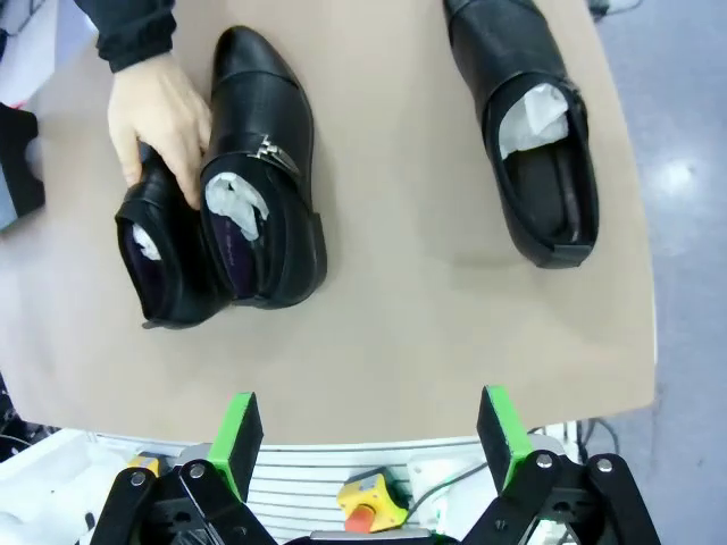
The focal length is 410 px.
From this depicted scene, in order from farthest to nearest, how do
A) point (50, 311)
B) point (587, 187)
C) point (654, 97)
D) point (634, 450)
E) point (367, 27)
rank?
1. point (634, 450)
2. point (654, 97)
3. point (50, 311)
4. point (367, 27)
5. point (587, 187)

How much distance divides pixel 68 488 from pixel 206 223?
0.762 metres

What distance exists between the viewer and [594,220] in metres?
0.240

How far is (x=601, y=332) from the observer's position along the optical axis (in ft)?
1.066

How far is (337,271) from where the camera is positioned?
38.6 cm

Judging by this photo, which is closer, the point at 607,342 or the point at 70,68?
the point at 607,342

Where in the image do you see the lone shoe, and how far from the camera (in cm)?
(528,126), 24.8 cm

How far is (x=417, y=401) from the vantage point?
0.389m

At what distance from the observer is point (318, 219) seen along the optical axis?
37.0 centimetres

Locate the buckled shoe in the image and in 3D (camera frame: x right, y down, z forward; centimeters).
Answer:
(267, 193), at (-7.1, -6.5, 29.9)

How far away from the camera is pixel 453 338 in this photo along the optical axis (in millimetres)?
366

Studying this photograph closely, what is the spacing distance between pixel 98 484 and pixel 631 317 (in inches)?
38.69

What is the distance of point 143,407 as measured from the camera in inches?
20.22

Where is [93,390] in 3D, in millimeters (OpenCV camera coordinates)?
(-432, 175, 549)

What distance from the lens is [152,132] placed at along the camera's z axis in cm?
31.2

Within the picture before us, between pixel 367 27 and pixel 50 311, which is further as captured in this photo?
pixel 50 311

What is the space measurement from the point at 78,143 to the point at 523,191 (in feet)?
1.842

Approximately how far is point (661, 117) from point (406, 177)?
3.680ft

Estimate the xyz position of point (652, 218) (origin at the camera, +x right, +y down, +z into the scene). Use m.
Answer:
(0.867, -0.186, 1.018)
